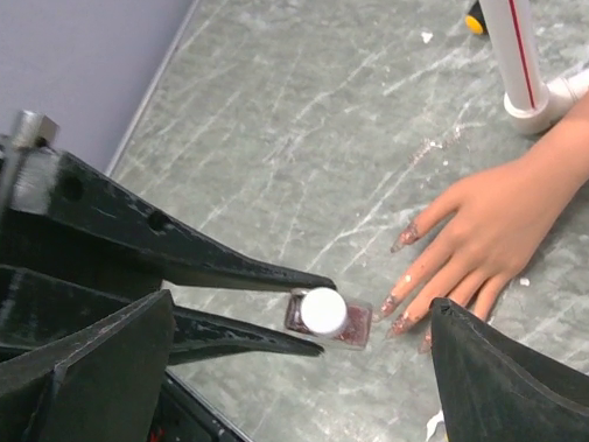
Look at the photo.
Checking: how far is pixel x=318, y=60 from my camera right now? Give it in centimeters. It's 56.4 cm away.
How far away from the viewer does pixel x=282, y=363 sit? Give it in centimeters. Depth: 49.5 cm.
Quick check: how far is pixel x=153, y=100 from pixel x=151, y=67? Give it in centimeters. About 7.6 cm, straight-line.
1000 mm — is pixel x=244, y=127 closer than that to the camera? Yes.
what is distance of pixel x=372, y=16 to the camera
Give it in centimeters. I'd estimate 54.2 cm.
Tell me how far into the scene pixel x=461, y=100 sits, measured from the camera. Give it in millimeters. Estimated at 469 mm.
